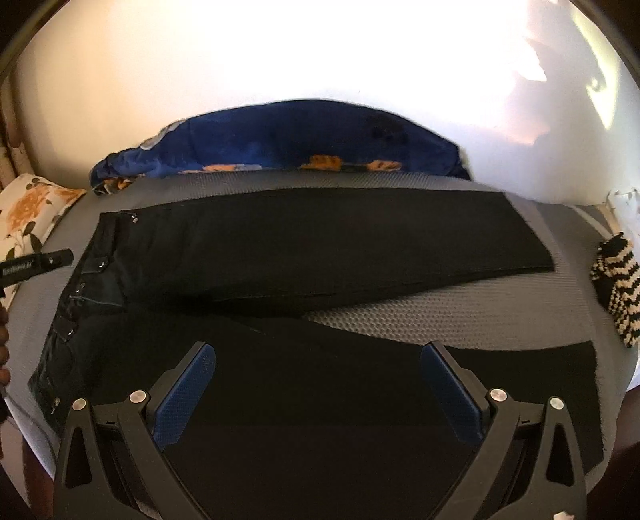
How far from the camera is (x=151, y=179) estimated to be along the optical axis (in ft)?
1.416

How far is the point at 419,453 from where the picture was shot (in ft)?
0.481

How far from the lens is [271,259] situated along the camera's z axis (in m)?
0.268

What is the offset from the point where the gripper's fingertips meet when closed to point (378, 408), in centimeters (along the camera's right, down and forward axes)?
(4.7, 7.6, 4.5)

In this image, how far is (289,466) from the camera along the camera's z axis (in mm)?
144

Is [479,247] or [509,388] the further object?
[479,247]

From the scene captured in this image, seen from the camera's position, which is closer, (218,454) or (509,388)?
(218,454)

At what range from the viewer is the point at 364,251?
279 millimetres

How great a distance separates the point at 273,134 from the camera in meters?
0.350

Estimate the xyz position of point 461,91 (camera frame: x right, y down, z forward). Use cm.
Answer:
(26.8, -33.8, 31.5)

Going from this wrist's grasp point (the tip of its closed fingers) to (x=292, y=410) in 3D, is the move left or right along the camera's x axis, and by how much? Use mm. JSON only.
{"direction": "left", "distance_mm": 23}

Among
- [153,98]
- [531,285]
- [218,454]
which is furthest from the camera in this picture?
[153,98]

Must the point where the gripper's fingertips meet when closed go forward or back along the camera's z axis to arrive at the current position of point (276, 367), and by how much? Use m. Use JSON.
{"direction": "forward", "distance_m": 0.067}

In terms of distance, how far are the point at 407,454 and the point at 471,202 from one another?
38.3cm

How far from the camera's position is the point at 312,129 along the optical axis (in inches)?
13.65

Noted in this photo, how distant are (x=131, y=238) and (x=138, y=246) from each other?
0.035 meters

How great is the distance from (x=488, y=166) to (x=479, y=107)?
139 millimetres

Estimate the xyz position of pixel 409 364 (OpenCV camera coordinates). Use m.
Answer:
(0.080, 0.084, 0.197)

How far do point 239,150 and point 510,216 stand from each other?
486 millimetres

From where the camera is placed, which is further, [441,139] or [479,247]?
[441,139]

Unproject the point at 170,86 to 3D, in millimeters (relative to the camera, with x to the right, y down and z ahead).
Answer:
(-315, -389, 338)

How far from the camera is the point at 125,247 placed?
0.286 metres

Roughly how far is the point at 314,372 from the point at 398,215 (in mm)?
235

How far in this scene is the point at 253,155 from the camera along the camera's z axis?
371mm

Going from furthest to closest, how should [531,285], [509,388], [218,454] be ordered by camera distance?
[531,285] > [509,388] > [218,454]

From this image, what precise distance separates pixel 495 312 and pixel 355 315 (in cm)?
17.2

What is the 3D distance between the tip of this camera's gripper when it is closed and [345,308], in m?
0.116
